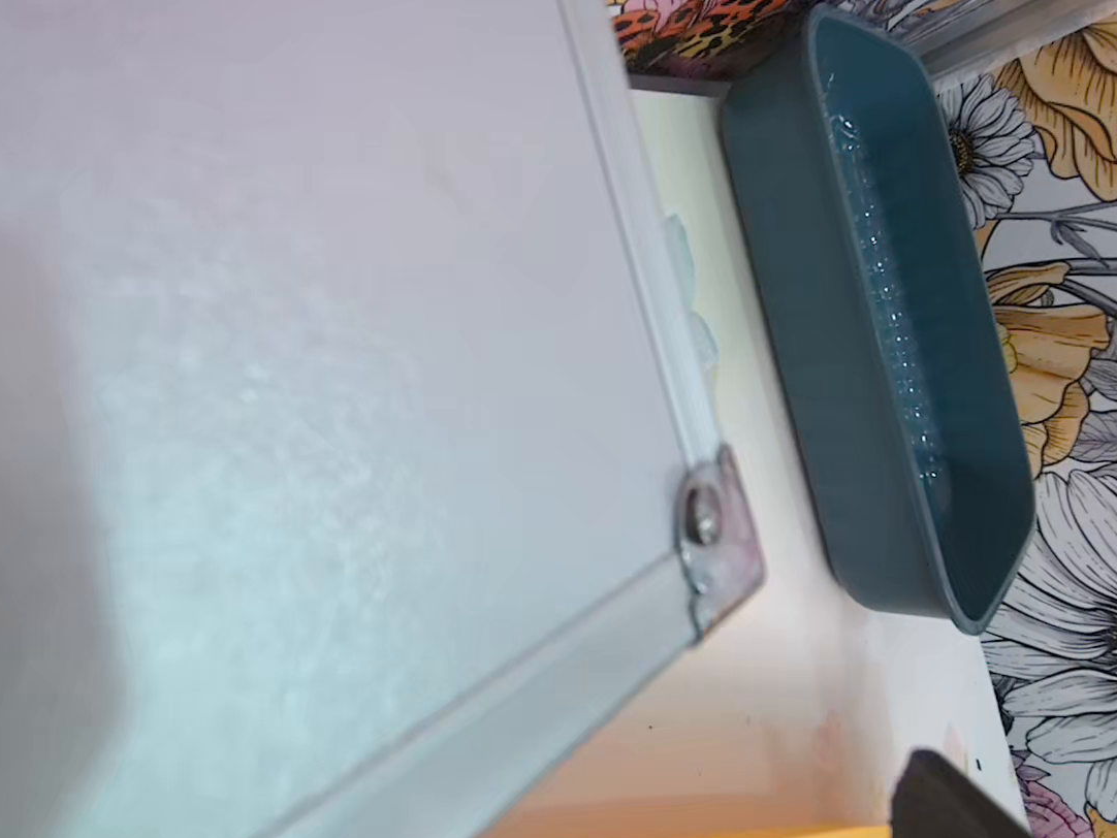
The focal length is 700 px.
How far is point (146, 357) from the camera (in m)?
0.061
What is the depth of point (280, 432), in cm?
6.8
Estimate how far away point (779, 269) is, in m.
0.412
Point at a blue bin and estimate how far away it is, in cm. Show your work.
Location: (853, 376)
Opposite edges: (804, 24), (960, 629)
Span in pixels = √((960 − 804)² + (629 − 24)²) = 625 px
True span ≈ 31.6 cm
Distance from the camera = focal length × true span ÷ span in pixels = 700 × 31.6 ÷ 625 = 35.4 cm
